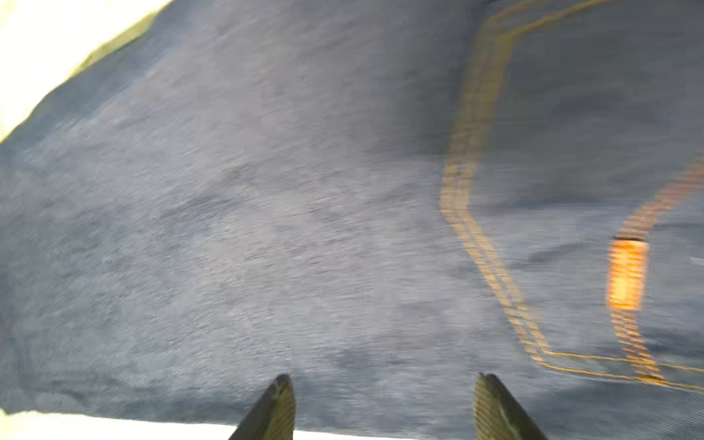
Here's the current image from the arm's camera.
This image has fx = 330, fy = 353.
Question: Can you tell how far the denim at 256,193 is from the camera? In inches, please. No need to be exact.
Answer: 7 in

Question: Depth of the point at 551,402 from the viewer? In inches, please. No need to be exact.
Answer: 6 in

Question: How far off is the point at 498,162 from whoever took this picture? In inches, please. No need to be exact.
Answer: 6 in

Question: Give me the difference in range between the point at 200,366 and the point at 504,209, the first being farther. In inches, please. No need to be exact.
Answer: 4 in

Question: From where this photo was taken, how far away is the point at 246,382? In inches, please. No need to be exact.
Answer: 9 in

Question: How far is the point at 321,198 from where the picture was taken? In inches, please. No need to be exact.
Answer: 7 in

